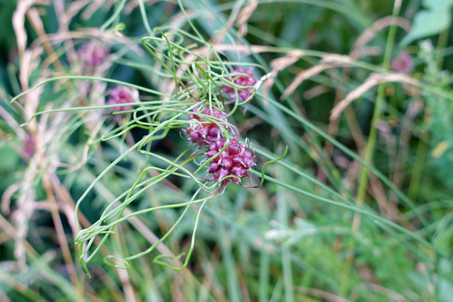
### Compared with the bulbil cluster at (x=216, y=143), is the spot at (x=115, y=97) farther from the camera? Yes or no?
yes

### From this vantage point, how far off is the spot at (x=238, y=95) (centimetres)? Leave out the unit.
28.6

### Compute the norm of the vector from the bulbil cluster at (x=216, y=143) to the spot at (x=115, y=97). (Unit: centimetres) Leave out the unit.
10.9

